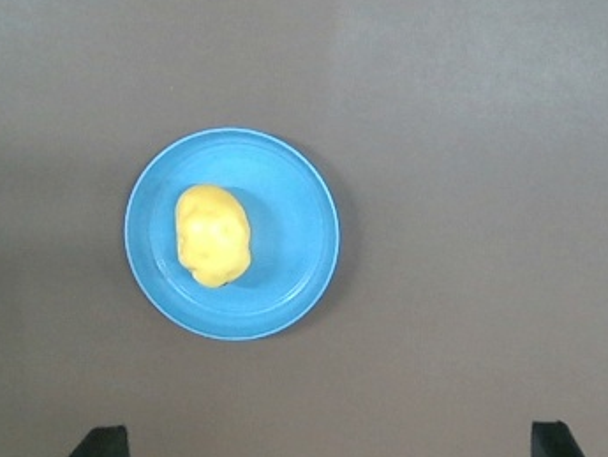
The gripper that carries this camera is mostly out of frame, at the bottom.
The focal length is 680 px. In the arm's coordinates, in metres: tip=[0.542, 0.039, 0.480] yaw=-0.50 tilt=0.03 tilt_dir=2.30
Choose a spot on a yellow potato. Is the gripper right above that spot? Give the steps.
Yellow potato: pixel (214, 228)
Spot straight below the gripper: (375, 198)
Error right in the picture ≈ -0.139 m
Error up in the picture ≈ -0.018 m
Picture right, in the arm's axes = (cos(yaw), sin(yaw)) = (cos(-0.50), sin(-0.50)) = (0.878, -0.479)
Picture up, in the arm's axes = (-sin(yaw), cos(yaw)) = (0.479, 0.878)
Move = error right × picture right + error up × picture up = -0.139 × (0.878, -0.479) + (-0.018) × (0.479, 0.878) = (-0.131, 0.051) m
Target = tip + move = (0.542, 0.039) + (-0.131, 0.051) = (0.411, 0.090) m
Length of the move = √((-0.131)² + 0.051²) = 0.141 m
Lined up (within 0.02 m)? 0.141 ≥ 0.02, so no
